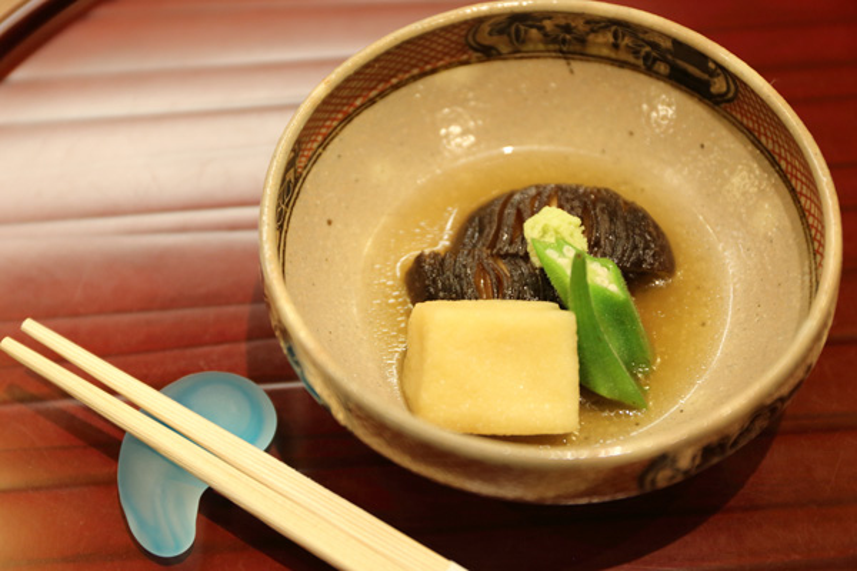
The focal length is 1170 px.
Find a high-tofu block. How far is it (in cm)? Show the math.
Position in the image: (493, 367)
Opposite edges: (406, 354), (577, 379)
Apparent size = √((577 − 406)² + (379 − 354)²) = 173 px
Physical size ≈ 4.0 cm
Depth = focal length × physical size ÷ apparent size = 1170 × 4.0 ÷ 173 = 27.1 cm
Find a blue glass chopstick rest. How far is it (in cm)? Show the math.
Position in the image: (172, 484)
Opposite edges: (134, 537), (244, 379)
Apparent size = √((244 − 134)² + (537 − 379)²) = 193 px
Physical size ≈ 4.7 cm
Depth = focal length × physical size ÷ apparent size = 1170 × 4.7 ÷ 193 = 28.5 cm
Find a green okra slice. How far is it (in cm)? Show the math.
Position in the image: (597, 346)
Opposite edges: (572, 259), (620, 401)
Apparent size = √((620 − 572)² + (401 − 259)²) = 150 px
Physical size ≈ 3.7 cm
Depth = focal length × physical size ÷ apparent size = 1170 × 3.7 ÷ 150 = 28.9 cm
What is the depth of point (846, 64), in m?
0.370
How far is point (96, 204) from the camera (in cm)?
34.9
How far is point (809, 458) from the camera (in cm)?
28.9
